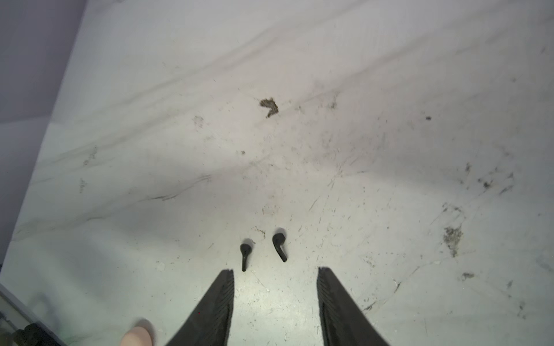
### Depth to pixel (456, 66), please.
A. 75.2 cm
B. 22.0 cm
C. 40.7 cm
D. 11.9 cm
B. 22.0 cm

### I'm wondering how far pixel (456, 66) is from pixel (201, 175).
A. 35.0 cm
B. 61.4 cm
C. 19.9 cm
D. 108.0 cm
A. 35.0 cm

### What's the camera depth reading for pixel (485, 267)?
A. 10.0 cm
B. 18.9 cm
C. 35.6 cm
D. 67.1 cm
B. 18.9 cm

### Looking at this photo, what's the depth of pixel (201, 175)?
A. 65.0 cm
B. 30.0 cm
B. 30.0 cm

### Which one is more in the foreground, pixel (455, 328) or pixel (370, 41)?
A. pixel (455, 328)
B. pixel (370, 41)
A. pixel (455, 328)

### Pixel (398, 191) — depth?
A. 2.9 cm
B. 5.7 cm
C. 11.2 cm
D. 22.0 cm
D. 22.0 cm

